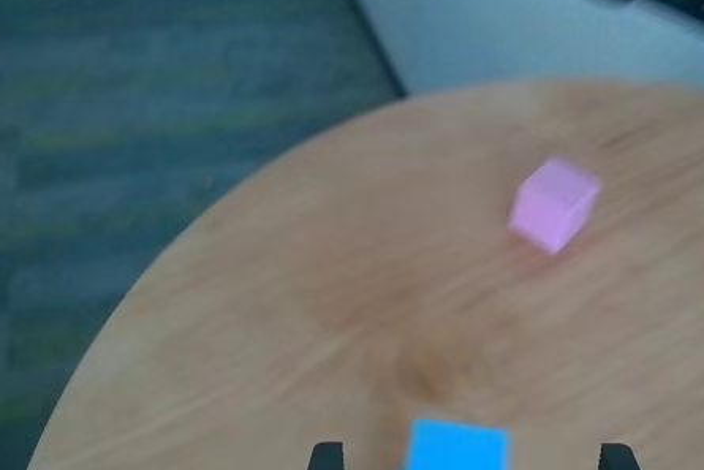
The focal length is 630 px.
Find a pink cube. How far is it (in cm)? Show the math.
Location: (554, 201)
Opposite edges: (532, 241), (574, 166)
Span in the image = sqrt((574 - 532)^2 + (241 - 166)^2) = 86 px
Physical span ≈ 4.4 cm
Depth = focal length * physical span / span in the image = 630 * 4.4 / 86 = 32.2 cm
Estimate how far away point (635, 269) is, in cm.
32.8
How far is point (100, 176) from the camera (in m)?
1.38
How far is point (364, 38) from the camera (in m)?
1.80
